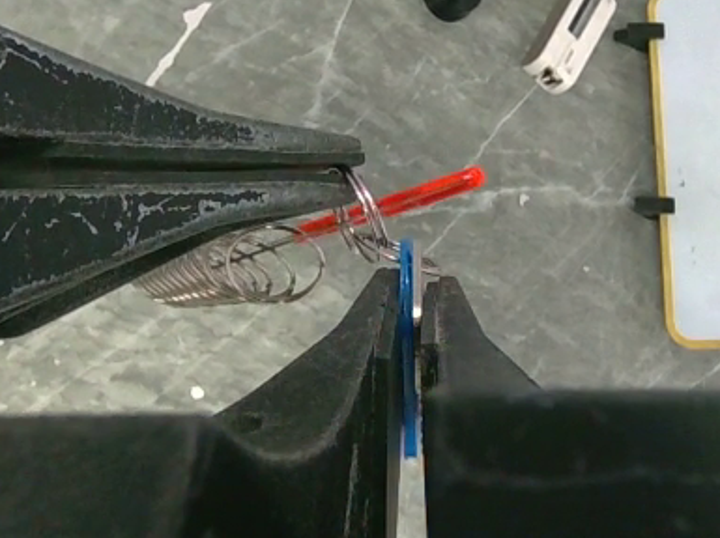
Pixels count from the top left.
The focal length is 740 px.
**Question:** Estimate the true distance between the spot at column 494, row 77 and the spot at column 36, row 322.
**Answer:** 444 mm

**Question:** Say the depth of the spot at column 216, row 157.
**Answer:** 130 mm

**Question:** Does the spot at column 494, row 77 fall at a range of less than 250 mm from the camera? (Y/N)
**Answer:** N

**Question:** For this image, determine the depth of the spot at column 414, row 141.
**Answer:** 510 mm

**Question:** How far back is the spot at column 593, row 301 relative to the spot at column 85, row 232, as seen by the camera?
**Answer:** 449 mm

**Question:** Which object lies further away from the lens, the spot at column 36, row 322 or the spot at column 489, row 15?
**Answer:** the spot at column 489, row 15

